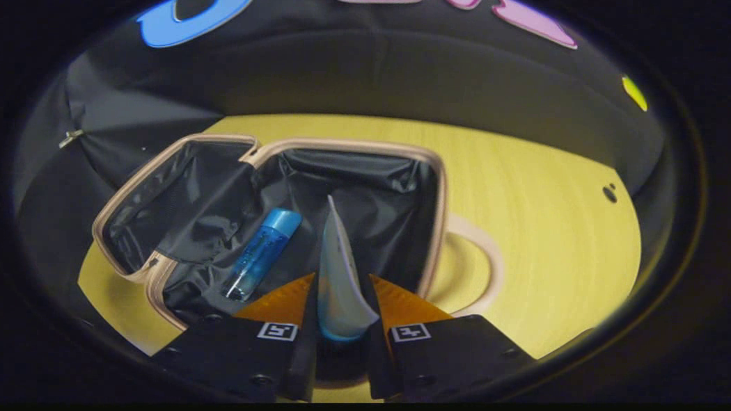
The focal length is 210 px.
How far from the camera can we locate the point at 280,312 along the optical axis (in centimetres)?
8.2

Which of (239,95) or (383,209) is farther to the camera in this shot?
(239,95)

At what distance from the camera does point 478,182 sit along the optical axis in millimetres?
282

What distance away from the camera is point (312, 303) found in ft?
0.314

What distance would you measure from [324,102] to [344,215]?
325 mm

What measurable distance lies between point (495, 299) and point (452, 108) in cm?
37.1

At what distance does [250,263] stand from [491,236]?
27.4 cm

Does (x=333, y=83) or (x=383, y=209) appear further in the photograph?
(x=333, y=83)

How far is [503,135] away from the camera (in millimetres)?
368

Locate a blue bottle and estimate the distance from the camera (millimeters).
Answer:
(260,253), 194 millimeters

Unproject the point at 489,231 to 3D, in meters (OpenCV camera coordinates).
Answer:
(0.160, 0.036, 0.228)

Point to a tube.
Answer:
(338, 280)

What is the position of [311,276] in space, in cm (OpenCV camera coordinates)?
(-3.5, 5.5, 13.2)

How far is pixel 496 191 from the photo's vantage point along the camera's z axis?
0.269 m

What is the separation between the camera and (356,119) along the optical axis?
1.498ft

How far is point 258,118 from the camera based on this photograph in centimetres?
47.2

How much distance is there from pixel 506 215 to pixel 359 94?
0.357 metres

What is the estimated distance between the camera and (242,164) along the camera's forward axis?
0.740 feet
